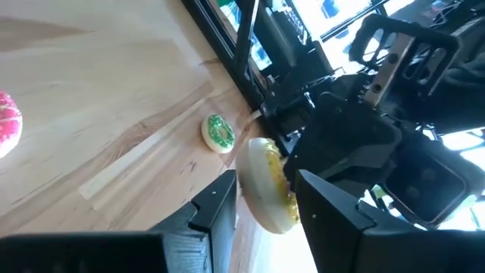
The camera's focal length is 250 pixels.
By how much, and which way, is the green sprinkled donut @ 217,132 off to the side of the gripper in mm?
Close to 45 mm left.

Should the end effector go left or right so it's aligned with the pink donut @ 10,114?
Left, no doubt.

Teleop check — nudging the hand 100 mm forward, would it still be short of the green sprinkled donut @ 217,132?
yep

How far away along the pointing direction is the pink donut @ 10,114 from the gripper fingertips in mm?
About 25 mm.

Teleop check: in the wrist view, should I jog up or down to line up with the pink donut @ 10,114, and how far in mm?
Target offset 23 mm up.

